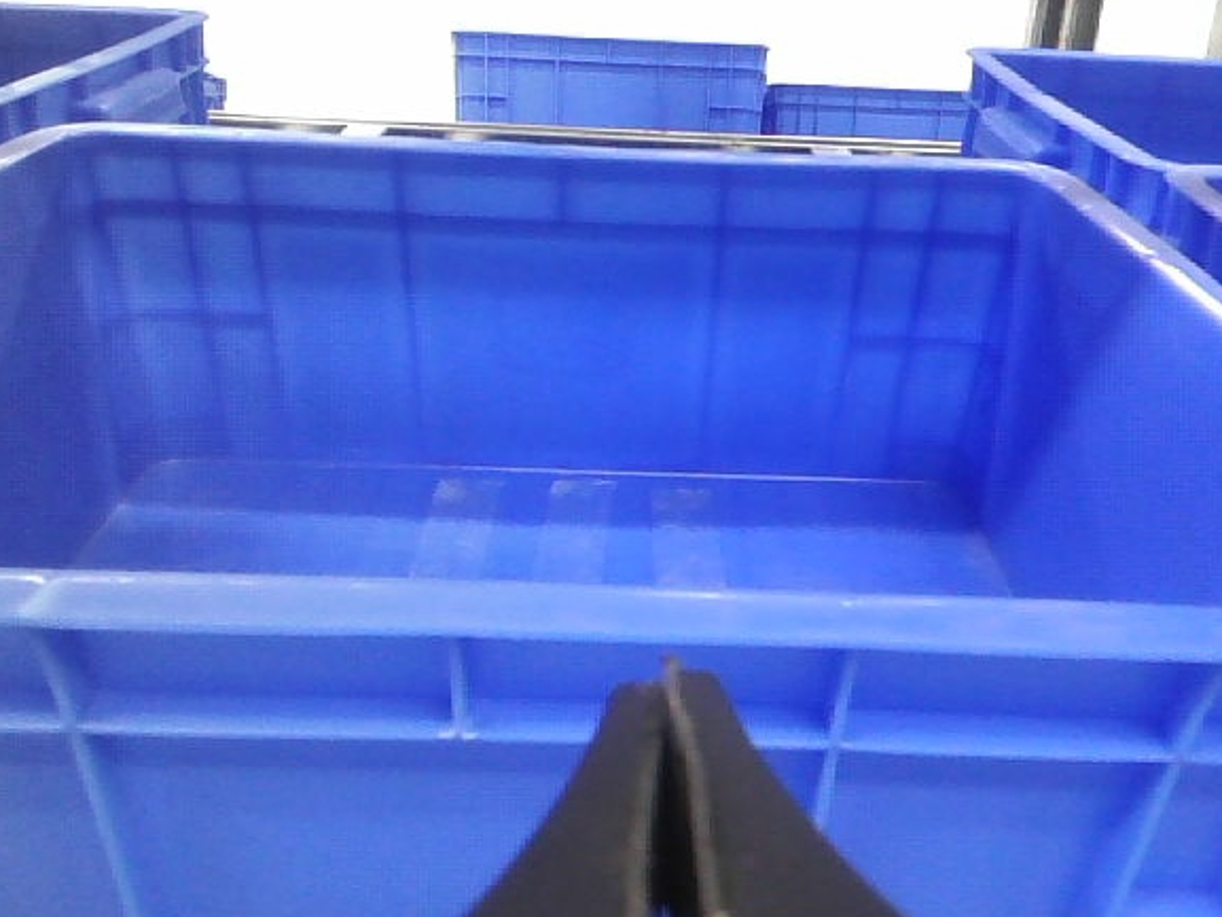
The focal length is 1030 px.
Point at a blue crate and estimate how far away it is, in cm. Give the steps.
Position in the image: (513, 77)
Opposite edges: (456, 76), (763, 89)
Size in pixels = √((763 − 456)² + (89 − 76)²) = 307 px
Physical size ≈ 31.8 cm
Depth = focal length × physical size ÷ size in pixels = 1030 × 31.8 ÷ 307 = 106.7 cm
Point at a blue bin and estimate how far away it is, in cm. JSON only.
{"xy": [382, 443], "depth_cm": 46.7}
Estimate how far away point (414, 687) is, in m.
0.180
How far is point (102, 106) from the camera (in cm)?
50.4
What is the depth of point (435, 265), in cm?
42.7
